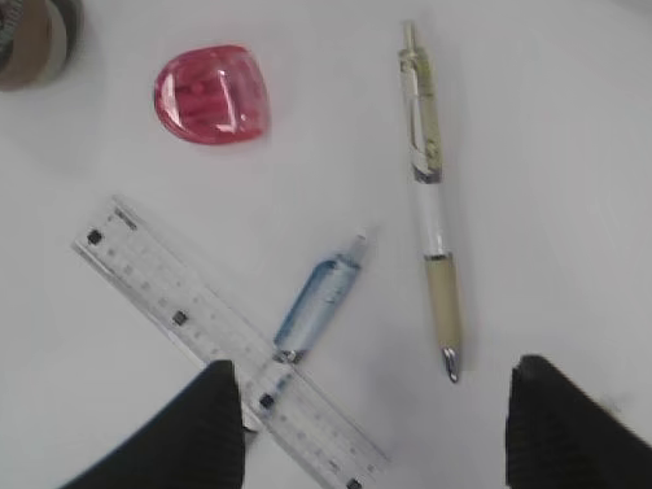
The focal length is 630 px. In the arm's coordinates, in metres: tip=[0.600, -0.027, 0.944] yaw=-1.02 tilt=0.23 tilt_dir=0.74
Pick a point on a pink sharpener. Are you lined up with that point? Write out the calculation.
Pink sharpener: at (214, 95)
Spot straight below the gripper: (381, 230)
Error right in the image ≈ -0.066 m
Error up in the image ≈ 0.056 m
Image right, in the arm's axes = (cos(yaw), sin(yaw)) = (cos(-1.02), sin(-1.02)) = (0.523, -0.852)
Image up, in the arm's axes = (-sin(yaw), cos(yaw)) = (0.852, 0.523)
Move = error right * image right + error up * image up = -0.066 * (0.523, -0.852) + 0.056 * (0.852, 0.523) = (0.013, 0.086) m
Target = tip + move = (0.600, -0.027) + (0.013, 0.086) = (0.613, 0.059) m
Distance to move = sqrt(0.013^2 + 0.086^2) = 0.087 m
Lined up (within 0.02 m)? 0.087 >= 0.02, so no
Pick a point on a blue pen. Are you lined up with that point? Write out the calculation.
Blue pen: at (324, 305)
Spot straight below the gripper: (381, 230)
Error right in the image ≈ -0.023 m
Error up in the image ≈ -0.030 m
Image right, in the arm's axes = (cos(yaw), sin(yaw)) = (cos(-1.02), sin(-1.02)) = (0.523, -0.852)
Image up, in the arm's axes = (-sin(yaw), cos(yaw)) = (0.852, 0.523)
Move = error right * image right + error up * image up = -0.023 * (0.523, -0.852) + (-0.030) * (0.852, 0.523) = (-0.038, 0.004) m
Target = tip + move = (0.600, -0.027) + (-0.038, 0.004) = (0.562, -0.023) m
Distance to move = sqrt((-0.038)^2 + 0.004^2) = 0.038 m
Lined up (within 0.02 m)? 0.038 >= 0.02, so no
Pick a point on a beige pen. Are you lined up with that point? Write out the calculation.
Beige pen: at (430, 204)
Spot straight below the gripper: (381, 230)
Error right in the image ≈ 0.021 m
Error up in the image ≈ 0.013 m
Image right, in the arm's axes = (cos(yaw), sin(yaw)) = (cos(-1.02), sin(-1.02)) = (0.523, -0.852)
Image up, in the arm's axes = (-sin(yaw), cos(yaw)) = (0.852, 0.523)
Move = error right * image right + error up * image up = 0.021 * (0.523, -0.852) + 0.013 * (0.852, 0.523) = (0.022, -0.011) m
Target = tip + move = (0.600, -0.027) + (0.022, -0.011) = (0.622, -0.038) m
Distance to move = sqrt(0.022^2 + (-0.011)^2) = 0.025 m
Lined up (within 0.02 m)? 0.025 >= 0.02, so no
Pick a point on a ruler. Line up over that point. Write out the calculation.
Ruler: at (226, 344)
Spot straight below the gripper: (381, 230)
Error right in the image ≈ -0.067 m
Error up in the image ≈ -0.050 m
Image right, in the arm's axes = (cos(yaw), sin(yaw)) = (cos(-1.02), sin(-1.02)) = (0.523, -0.852)
Image up, in the arm's axes = (-sin(yaw), cos(yaw)) = (0.852, 0.523)
Move = error right * image right + error up * image up = -0.067 * (0.523, -0.852) + (-0.050) * (0.852, 0.523) = (-0.078, 0.031) m
Target = tip + move = (0.600, -0.027) + (-0.078, 0.031) = (0.522, 0.004) m
Distance to move = sqrt((-0.078)^2 + 0.031^2) = 0.084 m
Lined up before moving (within 0.02 m)? 0.084 >= 0.02, so no
